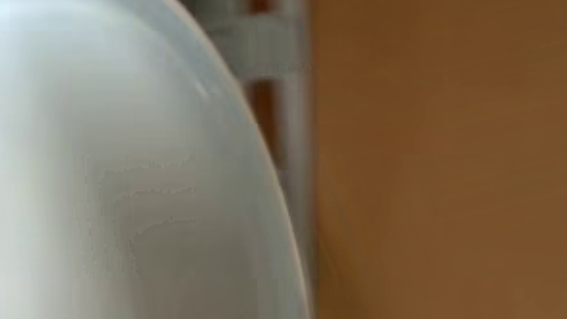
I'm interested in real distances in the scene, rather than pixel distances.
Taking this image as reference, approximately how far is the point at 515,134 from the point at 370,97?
10.9 cm

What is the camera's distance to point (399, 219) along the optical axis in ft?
1.442

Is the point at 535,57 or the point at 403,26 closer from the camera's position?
the point at 535,57

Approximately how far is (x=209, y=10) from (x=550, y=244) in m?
0.247

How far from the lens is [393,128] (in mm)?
443

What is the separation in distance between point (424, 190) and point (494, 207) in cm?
4.9

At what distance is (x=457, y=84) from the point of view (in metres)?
0.414

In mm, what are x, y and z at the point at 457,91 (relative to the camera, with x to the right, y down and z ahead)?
(117, -46, 414)

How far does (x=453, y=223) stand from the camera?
1.363 feet

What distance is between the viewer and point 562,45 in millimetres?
373

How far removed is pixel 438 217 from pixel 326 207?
0.292ft

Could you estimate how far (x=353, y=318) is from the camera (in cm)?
46.0

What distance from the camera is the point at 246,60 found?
1.127 ft

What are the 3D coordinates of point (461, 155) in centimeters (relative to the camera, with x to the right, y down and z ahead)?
(11.9, -0.3, 41.3)

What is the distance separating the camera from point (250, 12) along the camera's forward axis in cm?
34.1

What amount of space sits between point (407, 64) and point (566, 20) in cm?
10.9

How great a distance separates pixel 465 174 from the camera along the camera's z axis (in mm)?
411

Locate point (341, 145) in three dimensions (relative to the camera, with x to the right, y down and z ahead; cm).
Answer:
(4.4, -1.0, 46.8)

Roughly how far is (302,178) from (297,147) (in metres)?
0.018
